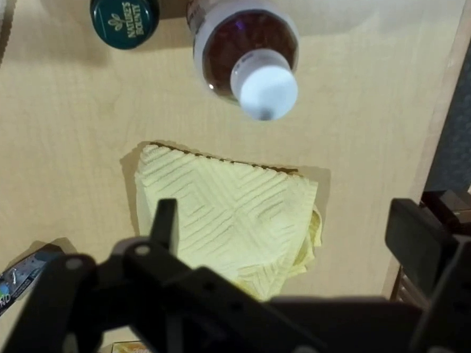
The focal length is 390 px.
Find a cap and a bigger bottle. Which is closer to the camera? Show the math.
Cap: at (265, 90), depth ≈ 18.5 cm
Bigger bottle: at (246, 36), depth ≈ 21.1 cm
Depths: 18.5 < 21.1
Answer: cap
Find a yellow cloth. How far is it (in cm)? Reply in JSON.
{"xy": [250, 226], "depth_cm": 45.4}
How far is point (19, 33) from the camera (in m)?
0.359
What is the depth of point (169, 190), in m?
0.419
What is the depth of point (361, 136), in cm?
46.1
